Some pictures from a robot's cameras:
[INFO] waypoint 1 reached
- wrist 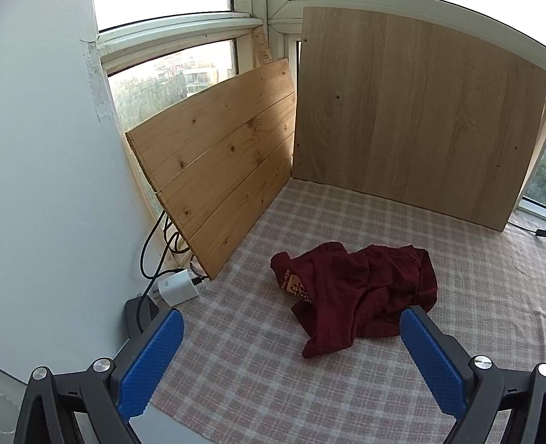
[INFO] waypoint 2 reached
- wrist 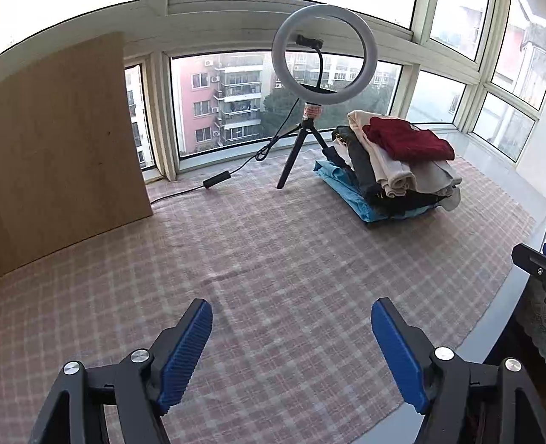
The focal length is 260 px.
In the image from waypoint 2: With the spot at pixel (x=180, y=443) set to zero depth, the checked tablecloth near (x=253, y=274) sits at 8 inches.
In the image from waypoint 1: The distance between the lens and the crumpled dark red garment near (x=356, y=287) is 14 inches.
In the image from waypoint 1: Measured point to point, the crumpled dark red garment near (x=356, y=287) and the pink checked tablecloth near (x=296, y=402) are 7 inches apart.
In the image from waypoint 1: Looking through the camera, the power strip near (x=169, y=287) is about 14 inches away.
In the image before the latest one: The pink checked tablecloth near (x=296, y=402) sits 11 inches from the camera.
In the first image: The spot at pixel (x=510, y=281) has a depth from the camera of 14 inches.
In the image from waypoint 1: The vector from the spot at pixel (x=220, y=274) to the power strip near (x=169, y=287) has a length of 4 inches.
